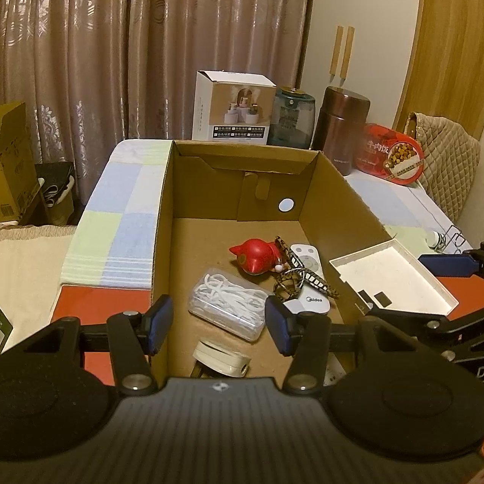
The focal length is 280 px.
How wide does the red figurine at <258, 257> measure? Approx. 56 millimetres
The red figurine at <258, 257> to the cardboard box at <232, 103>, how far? Approx. 317 millimetres
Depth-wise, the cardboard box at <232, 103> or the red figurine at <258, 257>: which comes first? The red figurine
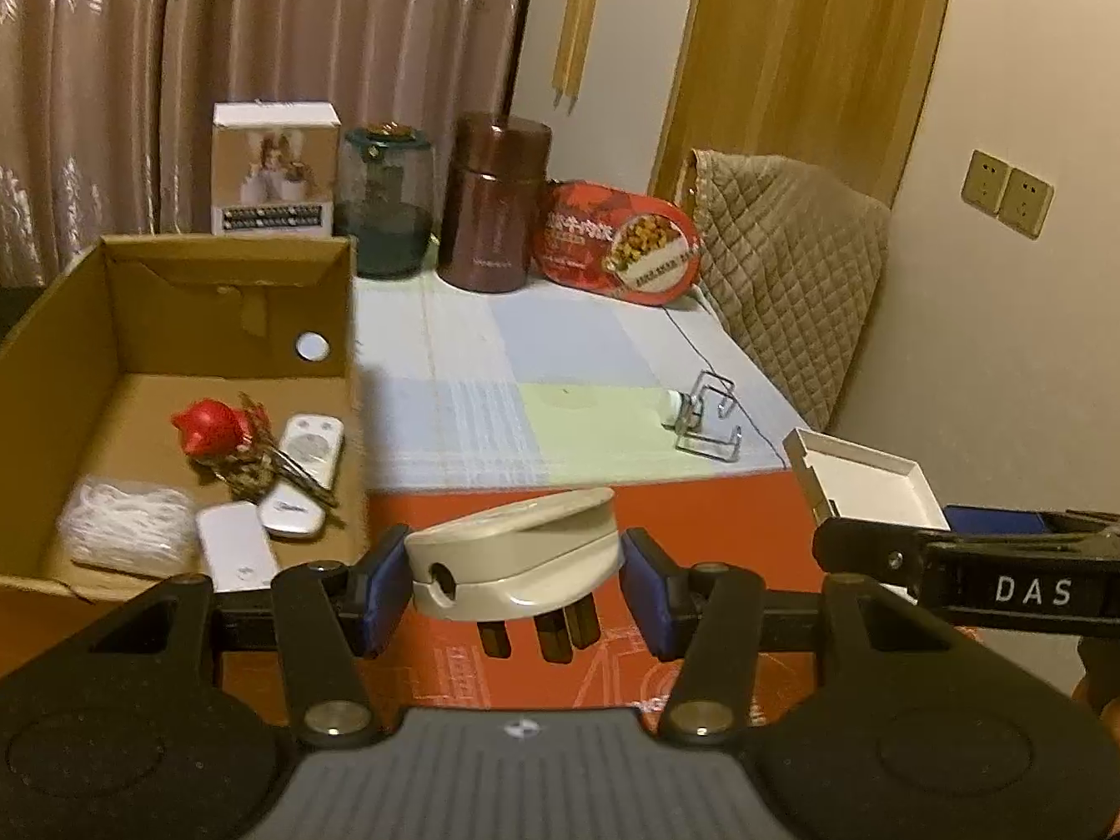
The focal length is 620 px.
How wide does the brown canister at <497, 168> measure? Approx. 108 millimetres
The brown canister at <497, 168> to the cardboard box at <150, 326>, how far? Approx. 390 millimetres
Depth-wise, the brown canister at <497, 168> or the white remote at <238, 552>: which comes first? The white remote
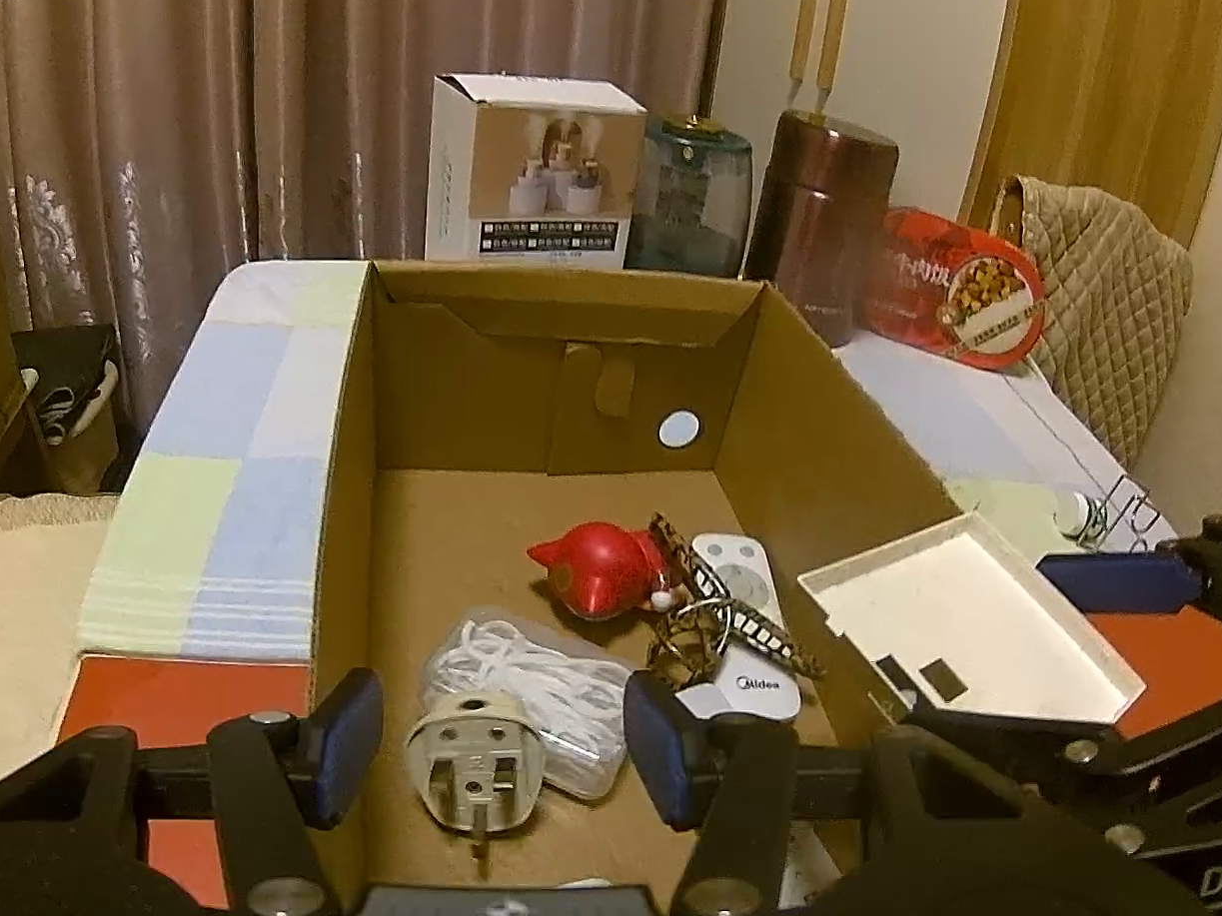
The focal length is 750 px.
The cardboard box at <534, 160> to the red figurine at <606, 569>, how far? Approx. 317 millimetres
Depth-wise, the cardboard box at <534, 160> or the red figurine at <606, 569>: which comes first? The red figurine
